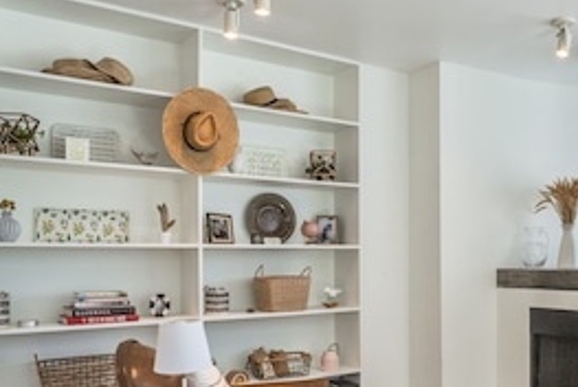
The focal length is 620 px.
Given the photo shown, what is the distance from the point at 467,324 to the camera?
414 centimetres

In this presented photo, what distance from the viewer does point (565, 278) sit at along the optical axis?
3.74 metres

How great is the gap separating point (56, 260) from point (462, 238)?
2.48 meters

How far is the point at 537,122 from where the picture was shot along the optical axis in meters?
4.59

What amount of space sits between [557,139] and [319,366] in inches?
100

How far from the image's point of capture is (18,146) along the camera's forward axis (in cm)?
365

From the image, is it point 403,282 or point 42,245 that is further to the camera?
point 403,282

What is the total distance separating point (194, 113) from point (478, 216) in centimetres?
199

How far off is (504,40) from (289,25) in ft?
4.28

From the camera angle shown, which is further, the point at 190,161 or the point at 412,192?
the point at 412,192

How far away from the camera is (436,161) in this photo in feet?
13.9

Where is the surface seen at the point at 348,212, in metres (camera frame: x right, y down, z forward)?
(0.45, 0.14, 4.42)

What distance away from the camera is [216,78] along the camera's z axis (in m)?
4.27

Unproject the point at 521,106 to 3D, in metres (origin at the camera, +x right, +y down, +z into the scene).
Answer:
(1.78, -0.67, 4.56)

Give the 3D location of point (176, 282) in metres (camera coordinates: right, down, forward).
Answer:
(-0.64, 0.56, 4.06)

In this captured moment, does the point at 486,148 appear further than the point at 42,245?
Yes

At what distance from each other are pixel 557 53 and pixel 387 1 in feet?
4.12

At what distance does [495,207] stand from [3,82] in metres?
3.04

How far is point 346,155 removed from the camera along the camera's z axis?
449 centimetres

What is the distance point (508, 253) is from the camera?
4.36 metres

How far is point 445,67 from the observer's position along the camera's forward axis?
4.28 meters
